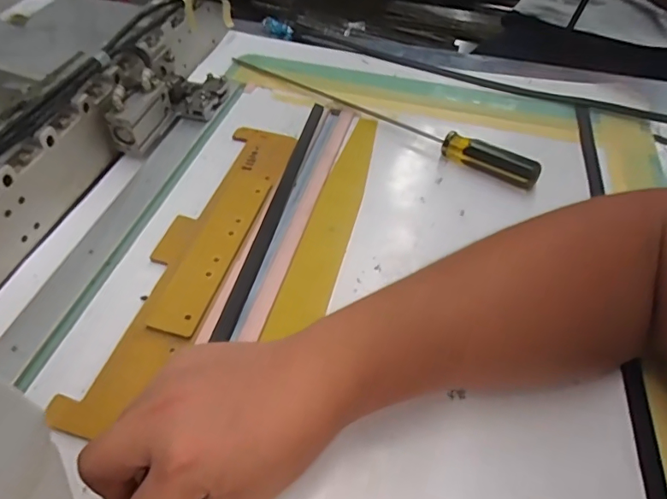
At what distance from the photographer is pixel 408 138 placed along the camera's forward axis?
20.59 inches

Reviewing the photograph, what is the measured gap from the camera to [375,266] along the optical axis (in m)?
0.403

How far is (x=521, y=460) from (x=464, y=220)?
209 millimetres

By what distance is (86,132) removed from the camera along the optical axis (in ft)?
1.397

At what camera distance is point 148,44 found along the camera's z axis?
496mm

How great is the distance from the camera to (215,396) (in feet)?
0.791

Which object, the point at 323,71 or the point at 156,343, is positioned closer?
the point at 156,343

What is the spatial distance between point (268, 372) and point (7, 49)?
61.7 centimetres

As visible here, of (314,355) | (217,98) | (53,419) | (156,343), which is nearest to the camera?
(314,355)

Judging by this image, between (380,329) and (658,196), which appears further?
(658,196)

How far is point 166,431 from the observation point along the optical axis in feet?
0.749

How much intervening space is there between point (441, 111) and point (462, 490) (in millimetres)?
394

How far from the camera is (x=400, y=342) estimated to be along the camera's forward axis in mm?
278

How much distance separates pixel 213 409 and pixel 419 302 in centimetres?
13.1

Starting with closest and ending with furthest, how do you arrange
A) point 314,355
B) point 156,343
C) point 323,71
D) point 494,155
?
point 314,355, point 156,343, point 494,155, point 323,71

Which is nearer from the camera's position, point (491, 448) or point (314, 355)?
point (314, 355)

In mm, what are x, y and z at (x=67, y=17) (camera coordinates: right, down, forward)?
(-370, -323, 667)

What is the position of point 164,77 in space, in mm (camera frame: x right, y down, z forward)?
(-179, -183, 514)

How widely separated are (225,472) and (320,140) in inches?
14.17

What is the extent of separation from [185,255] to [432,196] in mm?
228

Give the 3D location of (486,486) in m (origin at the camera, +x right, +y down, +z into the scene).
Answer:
(0.089, 0.139, 0.294)

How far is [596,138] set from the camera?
529 millimetres

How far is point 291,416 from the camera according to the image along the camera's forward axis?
24.2 centimetres
